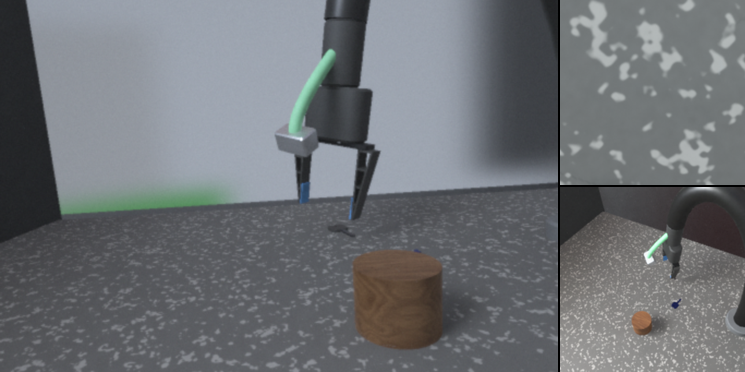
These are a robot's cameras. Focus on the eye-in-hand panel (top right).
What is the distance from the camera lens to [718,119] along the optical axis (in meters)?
0.132

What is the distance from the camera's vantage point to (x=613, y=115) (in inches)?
5.10

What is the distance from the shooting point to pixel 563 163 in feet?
0.442

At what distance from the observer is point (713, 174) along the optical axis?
0.455 feet

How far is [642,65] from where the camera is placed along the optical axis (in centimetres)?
12.4

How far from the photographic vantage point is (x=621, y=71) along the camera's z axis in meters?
0.125
